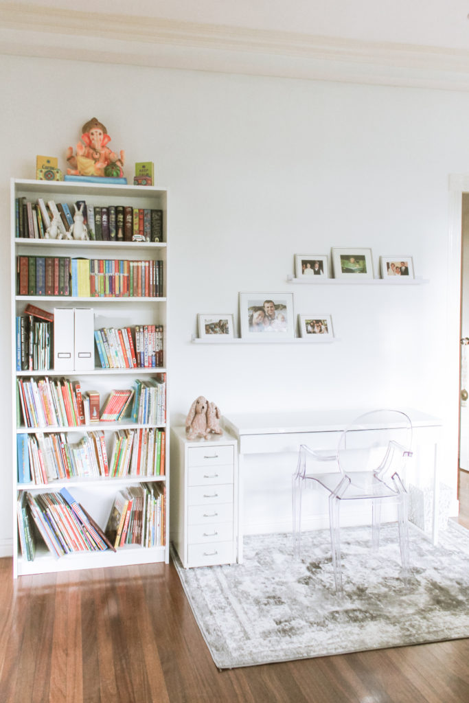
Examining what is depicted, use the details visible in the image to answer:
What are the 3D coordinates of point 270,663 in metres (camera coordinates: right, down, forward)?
(0.14, 1.19, 2.26)

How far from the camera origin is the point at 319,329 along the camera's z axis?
3631 millimetres

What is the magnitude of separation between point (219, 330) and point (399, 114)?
1788 mm

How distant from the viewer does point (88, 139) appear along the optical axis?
3139 mm

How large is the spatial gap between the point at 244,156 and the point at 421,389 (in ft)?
6.10

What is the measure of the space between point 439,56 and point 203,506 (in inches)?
115

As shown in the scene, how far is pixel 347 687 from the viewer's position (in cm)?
212

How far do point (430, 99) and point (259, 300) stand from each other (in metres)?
1.71

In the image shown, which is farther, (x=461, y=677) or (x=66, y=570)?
(x=66, y=570)

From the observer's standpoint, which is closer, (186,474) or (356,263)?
(186,474)

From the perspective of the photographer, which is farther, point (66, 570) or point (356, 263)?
point (356, 263)

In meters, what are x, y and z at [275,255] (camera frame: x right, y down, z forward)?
(0.24, -0.58, 3.56)

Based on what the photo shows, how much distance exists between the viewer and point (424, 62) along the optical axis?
11.5ft

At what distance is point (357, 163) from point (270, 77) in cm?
73

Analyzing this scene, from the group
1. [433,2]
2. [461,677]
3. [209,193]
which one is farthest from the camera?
[209,193]

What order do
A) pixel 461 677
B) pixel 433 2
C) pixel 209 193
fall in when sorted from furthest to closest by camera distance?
pixel 209 193 > pixel 433 2 > pixel 461 677

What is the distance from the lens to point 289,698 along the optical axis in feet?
6.75

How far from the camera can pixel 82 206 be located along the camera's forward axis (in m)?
3.11

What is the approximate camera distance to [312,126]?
11.7ft

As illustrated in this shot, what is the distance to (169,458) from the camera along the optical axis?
3.20 metres

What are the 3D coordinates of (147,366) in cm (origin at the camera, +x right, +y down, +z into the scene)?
(-47, 8, 319)

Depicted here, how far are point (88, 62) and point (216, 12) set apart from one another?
2.52 ft

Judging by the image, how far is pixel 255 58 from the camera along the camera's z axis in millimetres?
3309
